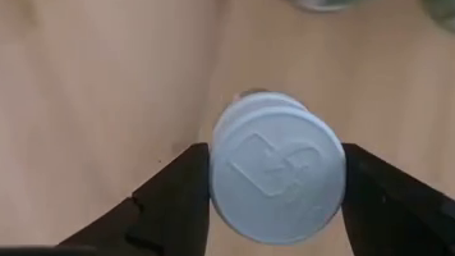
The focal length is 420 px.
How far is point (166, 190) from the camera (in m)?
0.077
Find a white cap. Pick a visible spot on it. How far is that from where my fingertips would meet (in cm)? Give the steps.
Where the fingertips would meet: pixel (280, 159), depth ≈ 10.9 cm
White cap: pixel (277, 154), depth ≈ 9.6 cm
Ahead = object depth - fingertip depth = 9.6 - 10.9 = -1.3 cm
Right of the fingertips ≈ -0.2 cm
Down from the fingertips ≈ -0.3 cm
Total distance = sqrt(ahead^2 + right^2 + down^2) = sqrt((-1.3)^2 + (-0.2)^2 + (-0.3)^2) = 1.3 cm
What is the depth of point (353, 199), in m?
0.093
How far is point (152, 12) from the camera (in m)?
0.267
